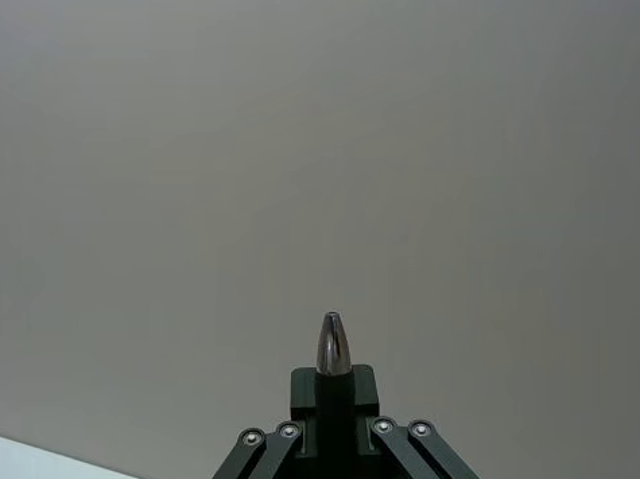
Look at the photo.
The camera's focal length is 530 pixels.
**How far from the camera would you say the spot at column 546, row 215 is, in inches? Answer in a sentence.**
That's 13.9 inches.

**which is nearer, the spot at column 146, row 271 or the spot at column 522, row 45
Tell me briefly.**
Closer: the spot at column 522, row 45

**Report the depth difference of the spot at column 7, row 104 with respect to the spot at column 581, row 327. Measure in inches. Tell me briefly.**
By about 6.0 inches.

